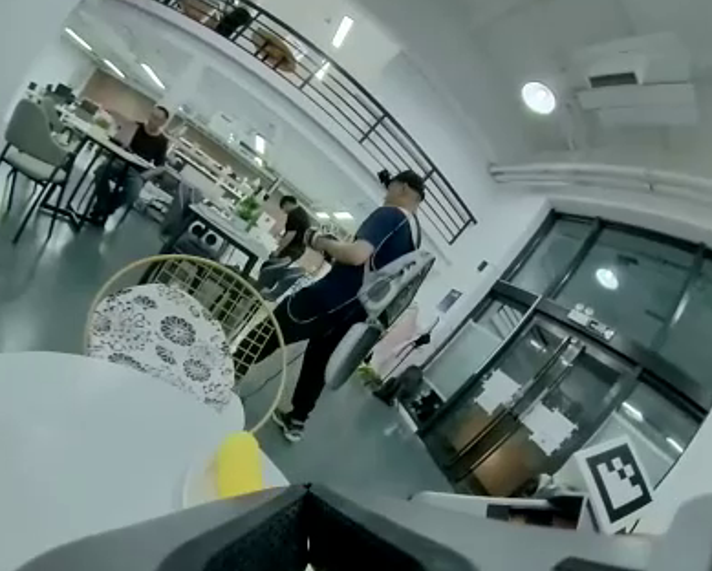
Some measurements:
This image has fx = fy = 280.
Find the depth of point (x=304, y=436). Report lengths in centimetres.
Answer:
Roughly 162.8 centimetres from the viewpoint.
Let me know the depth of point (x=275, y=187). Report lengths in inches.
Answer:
Roughly 168.1 inches from the viewpoint.
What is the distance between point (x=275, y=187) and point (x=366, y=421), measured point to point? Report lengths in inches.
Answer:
The distance is about 143.8 inches.
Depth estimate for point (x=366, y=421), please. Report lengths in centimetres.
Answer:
Depth: 267.5 centimetres.
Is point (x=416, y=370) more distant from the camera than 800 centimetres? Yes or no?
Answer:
No.
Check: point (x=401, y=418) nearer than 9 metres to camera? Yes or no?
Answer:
Yes.
